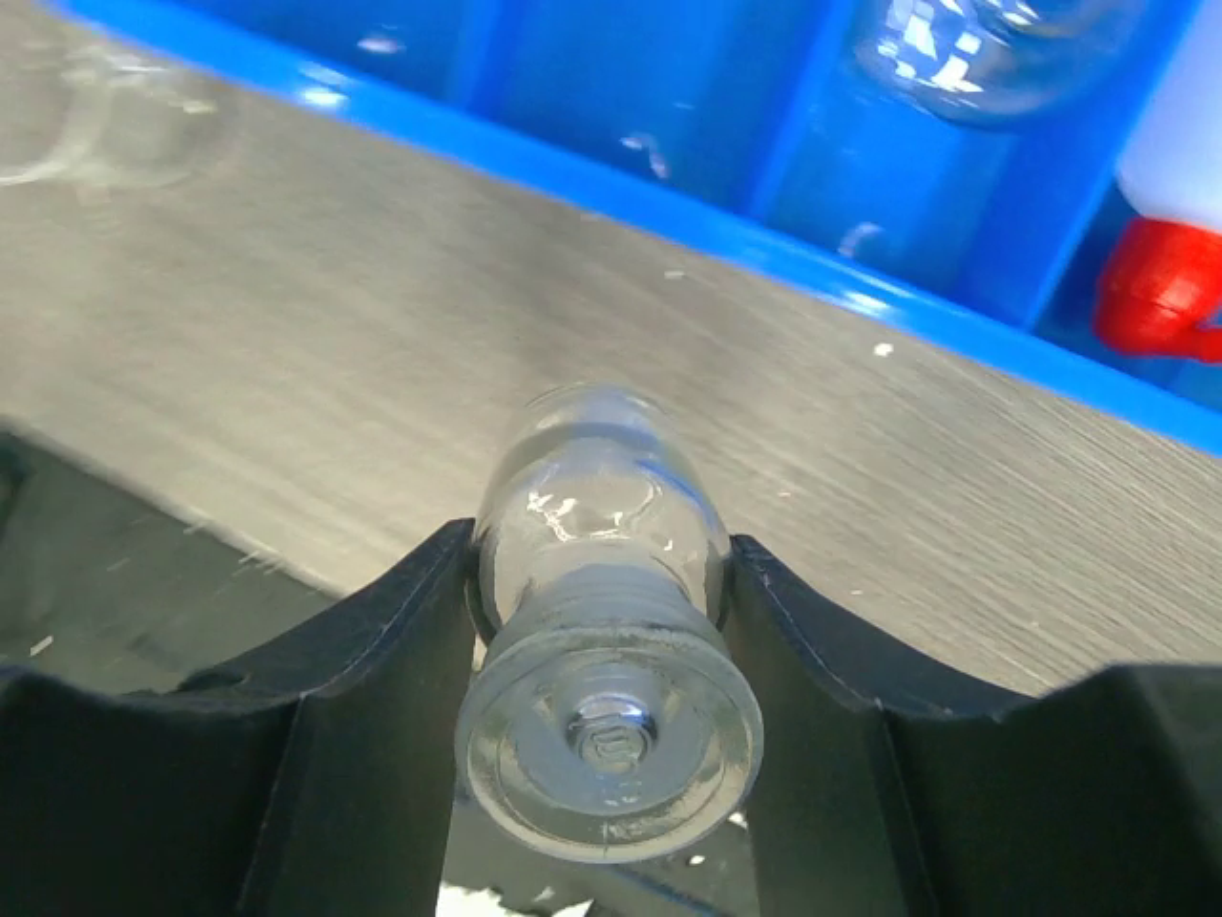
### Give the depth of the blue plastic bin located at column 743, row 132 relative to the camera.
24.4cm from the camera.

